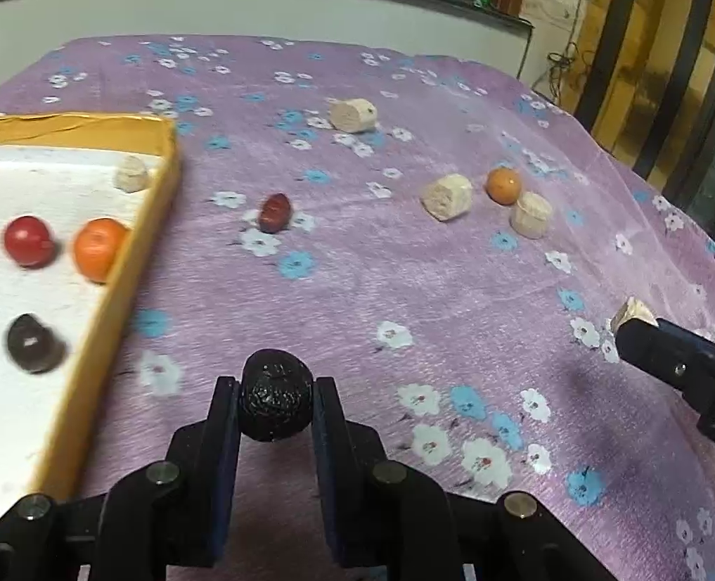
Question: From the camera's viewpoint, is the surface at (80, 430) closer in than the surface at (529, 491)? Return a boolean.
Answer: True

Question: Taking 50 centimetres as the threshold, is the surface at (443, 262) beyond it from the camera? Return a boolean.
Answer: False

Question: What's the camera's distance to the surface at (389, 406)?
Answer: From the lens, the surface at (389, 406) is about 19.1 centimetres away.

